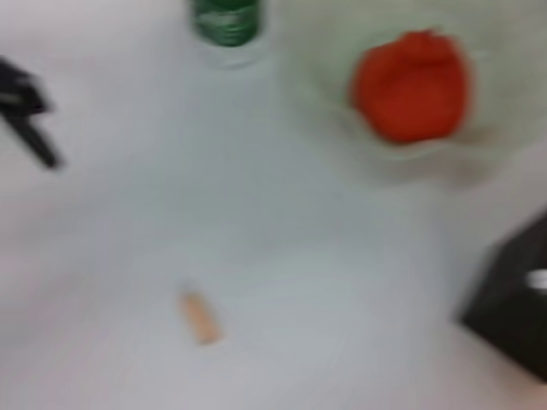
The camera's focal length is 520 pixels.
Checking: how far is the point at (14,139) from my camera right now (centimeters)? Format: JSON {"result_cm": 39.0}
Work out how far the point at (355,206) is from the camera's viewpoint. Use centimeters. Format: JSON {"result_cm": 39.7}
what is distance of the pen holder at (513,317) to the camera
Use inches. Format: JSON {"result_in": 11.5}
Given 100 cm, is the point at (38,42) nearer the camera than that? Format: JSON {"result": true}
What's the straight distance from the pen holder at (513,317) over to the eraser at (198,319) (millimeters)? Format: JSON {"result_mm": 195}
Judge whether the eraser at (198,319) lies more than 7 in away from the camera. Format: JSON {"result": true}
